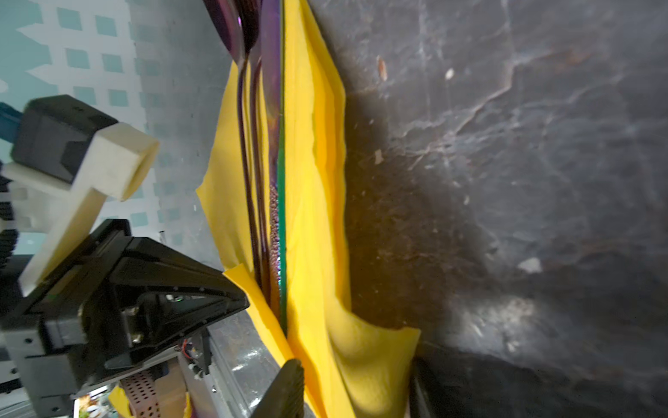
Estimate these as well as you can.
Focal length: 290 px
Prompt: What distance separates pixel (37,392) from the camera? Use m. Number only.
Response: 0.151

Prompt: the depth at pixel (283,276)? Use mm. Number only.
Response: 161

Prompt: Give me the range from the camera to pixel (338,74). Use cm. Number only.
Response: 10.5

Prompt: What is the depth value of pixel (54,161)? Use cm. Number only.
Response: 14.6

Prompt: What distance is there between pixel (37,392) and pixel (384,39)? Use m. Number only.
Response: 0.218

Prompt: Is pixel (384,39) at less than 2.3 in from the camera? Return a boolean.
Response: false

